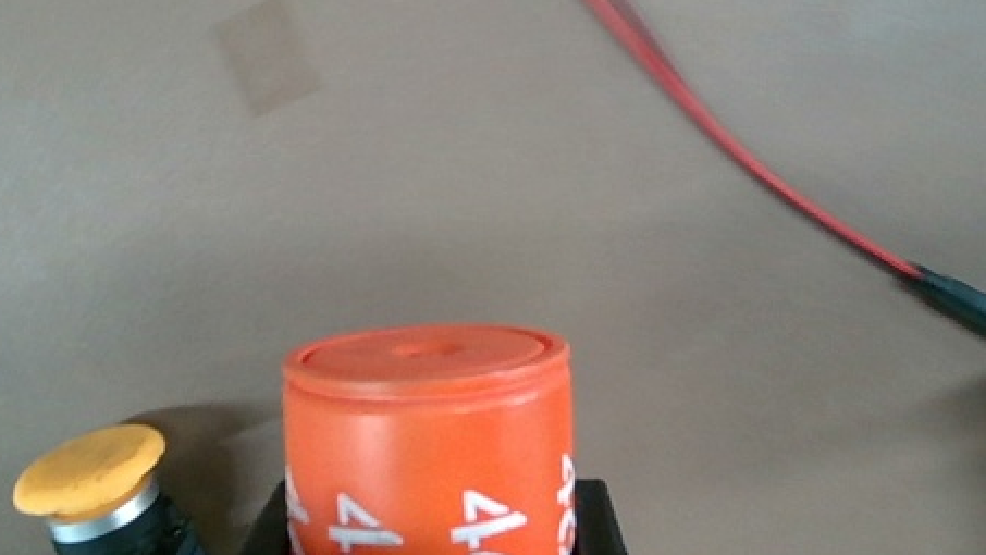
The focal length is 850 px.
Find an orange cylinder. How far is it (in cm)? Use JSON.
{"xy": [429, 434], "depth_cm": 11.3}
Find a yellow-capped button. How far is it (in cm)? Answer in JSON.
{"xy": [101, 469], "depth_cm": 22.8}
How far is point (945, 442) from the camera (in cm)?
25.5
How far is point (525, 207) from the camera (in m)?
0.25
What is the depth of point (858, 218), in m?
0.25
